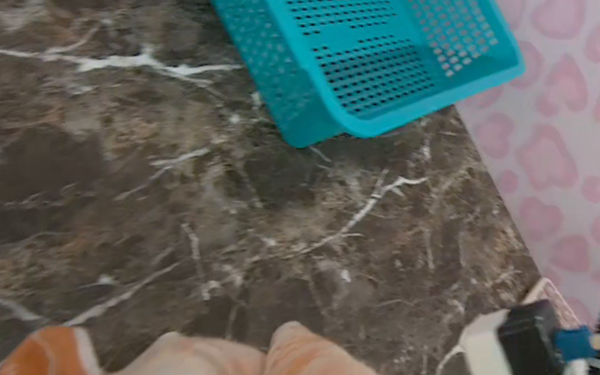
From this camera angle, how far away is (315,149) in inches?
19.67

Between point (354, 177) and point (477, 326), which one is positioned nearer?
point (477, 326)

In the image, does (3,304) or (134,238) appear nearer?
(3,304)

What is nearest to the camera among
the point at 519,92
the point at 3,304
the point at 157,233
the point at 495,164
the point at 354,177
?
the point at 3,304

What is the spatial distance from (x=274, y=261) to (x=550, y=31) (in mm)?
457

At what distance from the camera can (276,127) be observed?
48.7 centimetres

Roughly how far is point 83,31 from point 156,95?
0.065m

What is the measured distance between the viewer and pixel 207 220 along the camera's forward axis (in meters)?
0.417

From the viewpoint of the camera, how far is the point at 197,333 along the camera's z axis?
1.247ft

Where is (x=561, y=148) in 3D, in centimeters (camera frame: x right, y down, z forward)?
(35.2, -4.9, 64.4)

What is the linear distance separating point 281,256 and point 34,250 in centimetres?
16.9

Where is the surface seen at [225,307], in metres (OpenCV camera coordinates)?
(-0.050, 0.082, 0.397)

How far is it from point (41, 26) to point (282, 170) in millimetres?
200

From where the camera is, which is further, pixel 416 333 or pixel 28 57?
pixel 416 333

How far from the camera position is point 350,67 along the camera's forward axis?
568 mm

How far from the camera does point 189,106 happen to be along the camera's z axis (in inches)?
17.59

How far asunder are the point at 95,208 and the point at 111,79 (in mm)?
98

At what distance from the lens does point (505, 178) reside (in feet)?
2.348

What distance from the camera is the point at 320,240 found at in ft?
1.522

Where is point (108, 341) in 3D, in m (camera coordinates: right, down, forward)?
(-0.114, 0.089, 0.352)

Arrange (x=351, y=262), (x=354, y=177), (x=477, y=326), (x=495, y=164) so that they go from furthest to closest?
(x=495, y=164), (x=354, y=177), (x=351, y=262), (x=477, y=326)

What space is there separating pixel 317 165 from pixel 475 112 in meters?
0.341

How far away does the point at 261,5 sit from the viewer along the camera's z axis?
1.372ft
